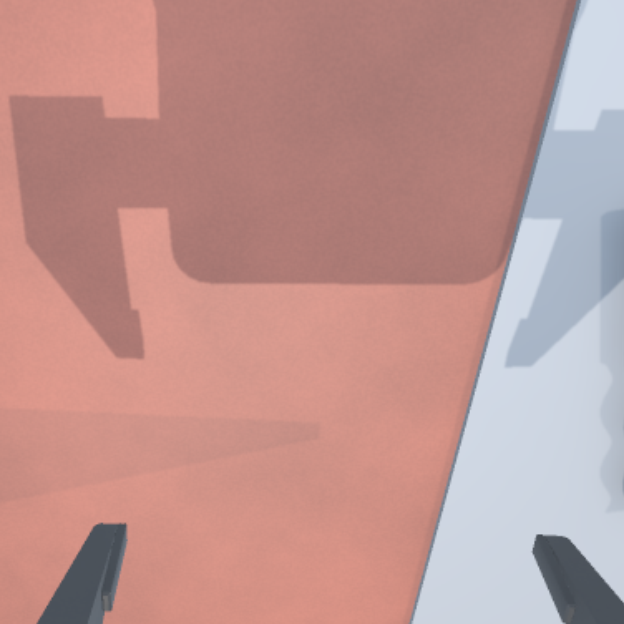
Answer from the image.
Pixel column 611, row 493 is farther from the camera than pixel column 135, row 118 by 5.8 centimeters.
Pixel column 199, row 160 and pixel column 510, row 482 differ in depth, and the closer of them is pixel column 199, row 160.
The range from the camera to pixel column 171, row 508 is 19.6 centimeters.
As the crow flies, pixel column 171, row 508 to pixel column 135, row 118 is 10.4 centimeters.
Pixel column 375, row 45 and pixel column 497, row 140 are 3.2 centimeters apart.
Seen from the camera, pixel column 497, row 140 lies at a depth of 15.4 centimeters.
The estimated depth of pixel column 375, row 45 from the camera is 14.2 centimeters.
